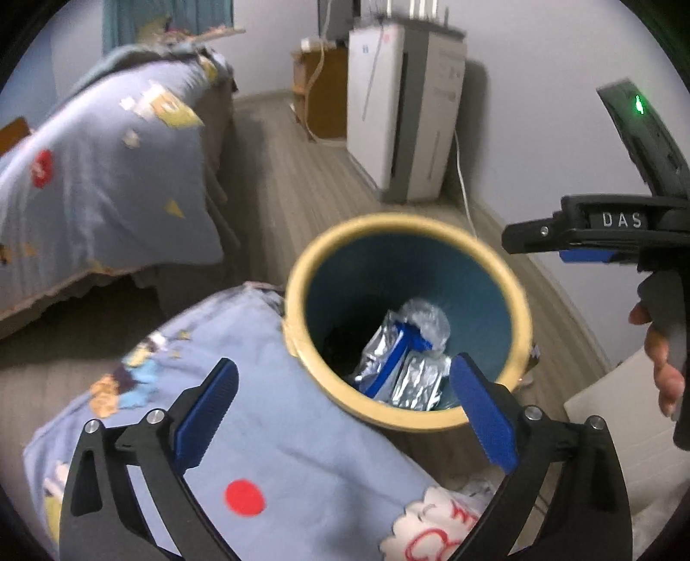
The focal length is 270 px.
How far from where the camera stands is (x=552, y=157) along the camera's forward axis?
43.2cm

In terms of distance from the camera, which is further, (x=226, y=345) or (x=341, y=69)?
(x=341, y=69)

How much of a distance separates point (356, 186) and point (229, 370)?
2.938 feet

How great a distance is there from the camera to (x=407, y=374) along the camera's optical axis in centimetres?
37.0

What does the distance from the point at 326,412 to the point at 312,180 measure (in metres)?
0.884

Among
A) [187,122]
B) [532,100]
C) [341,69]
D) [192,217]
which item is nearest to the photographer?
[187,122]

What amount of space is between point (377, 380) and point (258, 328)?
183mm

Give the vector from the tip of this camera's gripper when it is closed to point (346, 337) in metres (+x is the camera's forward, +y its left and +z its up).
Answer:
(0.293, -0.003, -0.049)

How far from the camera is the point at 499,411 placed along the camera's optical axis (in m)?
0.067

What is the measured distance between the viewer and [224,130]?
42.51 inches

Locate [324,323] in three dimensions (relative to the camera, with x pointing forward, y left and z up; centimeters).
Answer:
(35.5, 2.8, -5.2)

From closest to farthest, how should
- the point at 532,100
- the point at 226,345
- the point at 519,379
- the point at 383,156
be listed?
the point at 519,379, the point at 226,345, the point at 532,100, the point at 383,156

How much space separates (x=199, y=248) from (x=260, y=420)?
12.90 inches

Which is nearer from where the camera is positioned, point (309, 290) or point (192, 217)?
point (309, 290)

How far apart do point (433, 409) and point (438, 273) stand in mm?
213

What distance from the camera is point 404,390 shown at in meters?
0.359

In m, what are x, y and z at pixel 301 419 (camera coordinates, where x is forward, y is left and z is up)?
(0.200, 0.037, -0.112)

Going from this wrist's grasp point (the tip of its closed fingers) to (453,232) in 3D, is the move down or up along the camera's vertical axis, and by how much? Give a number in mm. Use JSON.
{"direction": "up", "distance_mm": 103}

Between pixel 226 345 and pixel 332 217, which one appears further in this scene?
pixel 332 217

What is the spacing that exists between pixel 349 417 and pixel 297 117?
1635 mm

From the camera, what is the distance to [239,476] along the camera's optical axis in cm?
16.8

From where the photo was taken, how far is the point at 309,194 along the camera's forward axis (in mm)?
859

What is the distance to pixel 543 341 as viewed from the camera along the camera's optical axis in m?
0.500

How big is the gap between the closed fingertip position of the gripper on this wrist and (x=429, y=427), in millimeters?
106

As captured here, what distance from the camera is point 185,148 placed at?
29.6 centimetres

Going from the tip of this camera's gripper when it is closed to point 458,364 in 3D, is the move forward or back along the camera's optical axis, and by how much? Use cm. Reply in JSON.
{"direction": "back", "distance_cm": 2.7}

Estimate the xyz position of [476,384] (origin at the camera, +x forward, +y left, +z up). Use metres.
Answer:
(0.085, -0.049, -0.037)
